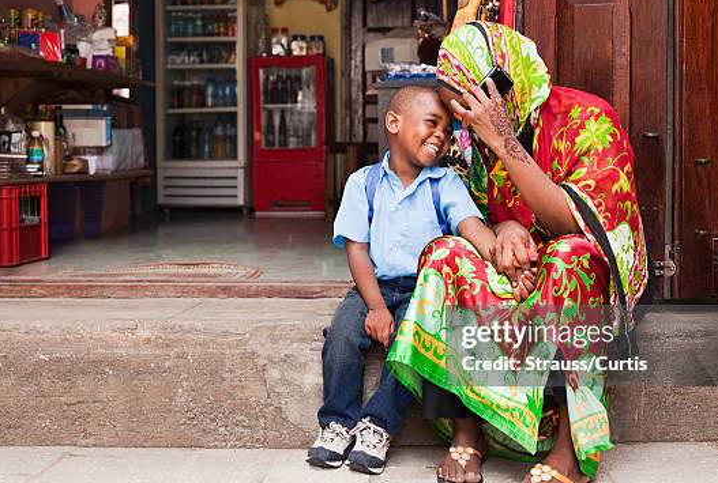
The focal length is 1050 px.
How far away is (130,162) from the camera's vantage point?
6717mm

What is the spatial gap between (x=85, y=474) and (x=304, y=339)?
68 cm

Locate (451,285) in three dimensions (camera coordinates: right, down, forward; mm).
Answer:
(219, 103, 2475)

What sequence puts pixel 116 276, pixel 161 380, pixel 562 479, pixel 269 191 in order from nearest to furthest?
pixel 562 479, pixel 161 380, pixel 116 276, pixel 269 191

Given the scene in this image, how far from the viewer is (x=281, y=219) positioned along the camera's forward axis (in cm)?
832

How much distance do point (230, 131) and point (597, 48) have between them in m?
7.08

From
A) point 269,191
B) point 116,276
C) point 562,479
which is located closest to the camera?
point 562,479

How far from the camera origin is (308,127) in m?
9.84

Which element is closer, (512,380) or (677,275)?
(512,380)

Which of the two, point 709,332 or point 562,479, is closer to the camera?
point 562,479

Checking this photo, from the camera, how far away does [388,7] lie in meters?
9.49

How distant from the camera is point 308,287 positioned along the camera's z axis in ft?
11.5

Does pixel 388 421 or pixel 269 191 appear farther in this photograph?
pixel 269 191

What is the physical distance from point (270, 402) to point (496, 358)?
28.0 inches

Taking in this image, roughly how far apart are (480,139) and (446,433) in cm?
77

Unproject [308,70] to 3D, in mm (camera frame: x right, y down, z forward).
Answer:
(-464, -1580, 9686)

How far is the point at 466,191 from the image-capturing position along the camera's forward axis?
8.88 ft

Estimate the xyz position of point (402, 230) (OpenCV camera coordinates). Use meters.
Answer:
(0.11, -0.03, 2.71)

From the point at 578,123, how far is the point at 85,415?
1.52 m

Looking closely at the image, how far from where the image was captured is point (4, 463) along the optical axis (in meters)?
2.72

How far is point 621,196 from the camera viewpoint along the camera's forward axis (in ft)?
8.12

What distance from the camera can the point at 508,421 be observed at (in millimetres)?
2397

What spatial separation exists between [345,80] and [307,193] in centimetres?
112
